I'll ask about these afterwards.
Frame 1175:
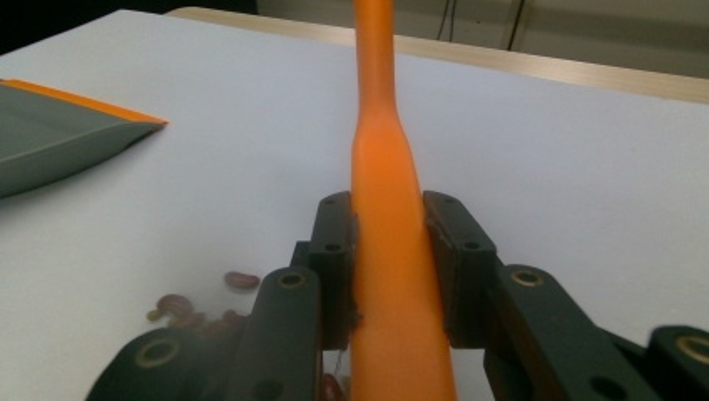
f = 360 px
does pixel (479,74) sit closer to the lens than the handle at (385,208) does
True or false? false
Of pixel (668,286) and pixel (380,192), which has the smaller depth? pixel (380,192)
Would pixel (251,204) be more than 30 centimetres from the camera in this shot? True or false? false
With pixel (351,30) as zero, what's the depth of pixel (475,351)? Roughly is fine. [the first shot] -31 centimetres
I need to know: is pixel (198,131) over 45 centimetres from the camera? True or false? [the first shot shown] false
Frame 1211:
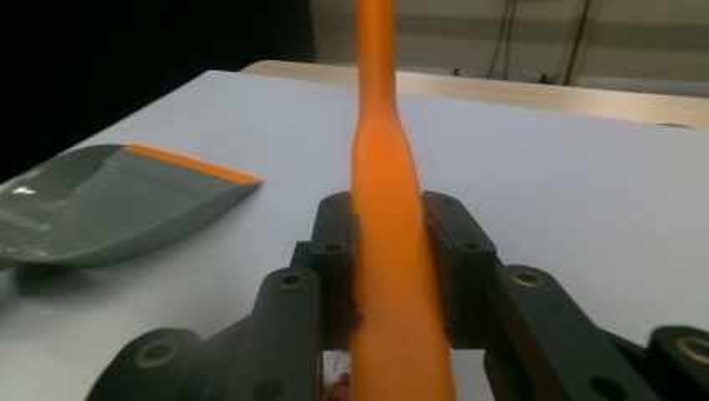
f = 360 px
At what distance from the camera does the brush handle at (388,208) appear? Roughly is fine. 9 centimetres
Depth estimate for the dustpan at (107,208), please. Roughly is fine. 29 centimetres
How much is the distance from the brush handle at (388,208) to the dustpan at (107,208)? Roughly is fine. 29 centimetres
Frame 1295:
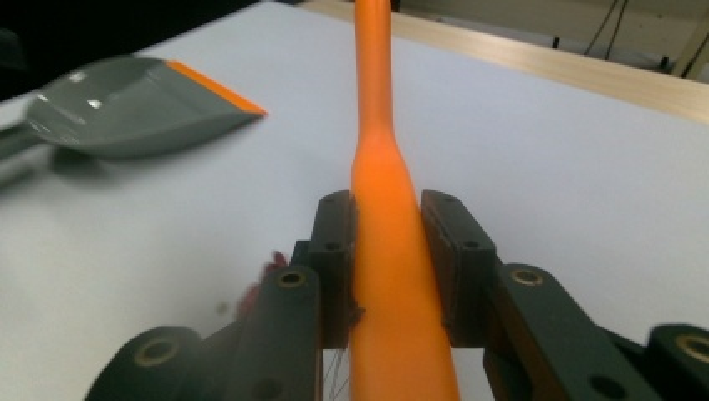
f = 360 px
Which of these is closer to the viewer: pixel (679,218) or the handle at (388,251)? the handle at (388,251)
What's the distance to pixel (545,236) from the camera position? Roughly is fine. 20 centimetres
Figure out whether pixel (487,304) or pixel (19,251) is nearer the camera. pixel (487,304)
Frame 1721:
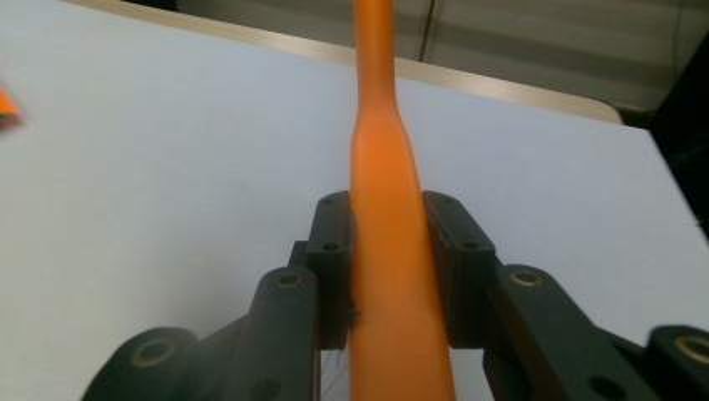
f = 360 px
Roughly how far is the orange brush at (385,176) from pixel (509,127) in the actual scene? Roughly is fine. 24 centimetres
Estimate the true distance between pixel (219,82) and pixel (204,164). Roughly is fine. 12 centimetres
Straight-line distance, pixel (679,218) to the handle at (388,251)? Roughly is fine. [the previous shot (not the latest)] 20 centimetres
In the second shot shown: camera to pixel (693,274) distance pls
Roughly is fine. 19 centimetres
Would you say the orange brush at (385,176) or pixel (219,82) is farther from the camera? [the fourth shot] pixel (219,82)
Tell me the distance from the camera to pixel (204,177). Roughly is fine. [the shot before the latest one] 26 centimetres
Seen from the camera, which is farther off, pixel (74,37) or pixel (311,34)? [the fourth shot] pixel (311,34)
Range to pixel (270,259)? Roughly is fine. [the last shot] 19 centimetres
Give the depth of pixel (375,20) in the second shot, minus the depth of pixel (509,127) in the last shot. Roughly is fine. -20 centimetres
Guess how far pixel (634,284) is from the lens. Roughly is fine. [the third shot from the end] 19 centimetres
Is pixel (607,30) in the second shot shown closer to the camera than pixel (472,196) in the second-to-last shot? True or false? false
